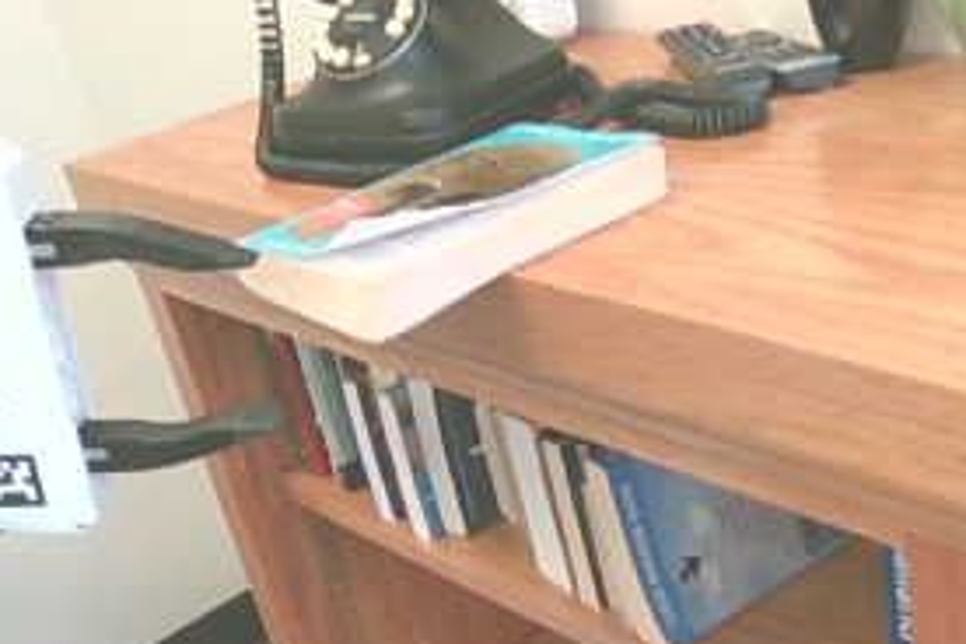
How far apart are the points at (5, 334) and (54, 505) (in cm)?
9.6
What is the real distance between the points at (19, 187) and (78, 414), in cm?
12.2
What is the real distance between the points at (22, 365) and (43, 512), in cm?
8.4
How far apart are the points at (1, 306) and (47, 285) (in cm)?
3.2
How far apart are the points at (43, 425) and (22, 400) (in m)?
0.01
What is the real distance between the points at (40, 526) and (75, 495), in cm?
2.8
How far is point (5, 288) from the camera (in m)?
0.64
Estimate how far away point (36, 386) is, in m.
0.67
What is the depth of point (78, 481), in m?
0.70
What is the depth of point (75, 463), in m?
0.69
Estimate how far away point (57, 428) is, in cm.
67.9
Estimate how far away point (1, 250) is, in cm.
62.6
